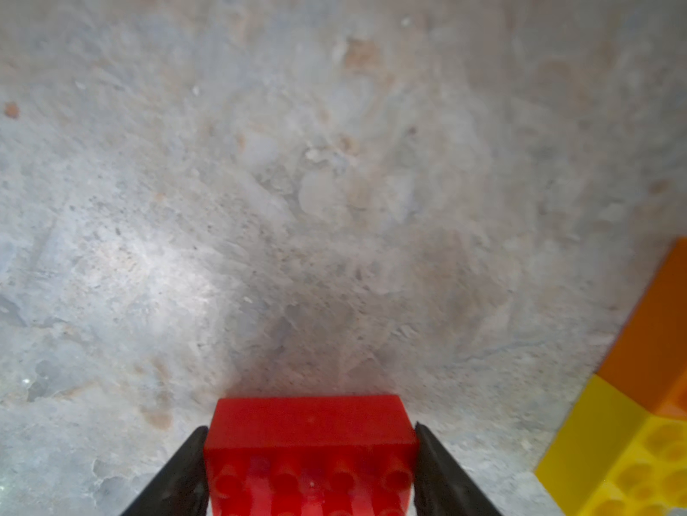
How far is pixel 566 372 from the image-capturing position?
0.381 feet

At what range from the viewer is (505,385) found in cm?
11.4

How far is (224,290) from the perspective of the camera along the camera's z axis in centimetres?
8.7

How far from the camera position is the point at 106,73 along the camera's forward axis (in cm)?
6.8

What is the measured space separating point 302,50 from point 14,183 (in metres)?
0.085

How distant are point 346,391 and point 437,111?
0.289 ft

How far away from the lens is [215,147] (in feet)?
0.249

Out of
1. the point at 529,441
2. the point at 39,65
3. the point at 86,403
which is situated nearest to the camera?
the point at 39,65

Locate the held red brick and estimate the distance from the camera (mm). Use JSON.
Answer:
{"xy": [308, 452], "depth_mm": 80}

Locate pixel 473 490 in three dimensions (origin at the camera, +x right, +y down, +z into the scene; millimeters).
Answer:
(29, 49, 68)

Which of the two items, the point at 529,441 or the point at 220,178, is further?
the point at 529,441

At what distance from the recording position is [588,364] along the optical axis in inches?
4.57

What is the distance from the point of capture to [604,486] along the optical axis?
10.6 cm

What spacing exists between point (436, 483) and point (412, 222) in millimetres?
65

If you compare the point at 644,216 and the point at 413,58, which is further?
the point at 644,216

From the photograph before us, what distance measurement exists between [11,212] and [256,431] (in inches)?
3.64

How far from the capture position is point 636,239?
103 mm

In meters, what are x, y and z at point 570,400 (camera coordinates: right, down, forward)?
(0.086, 0.051, 0.121)
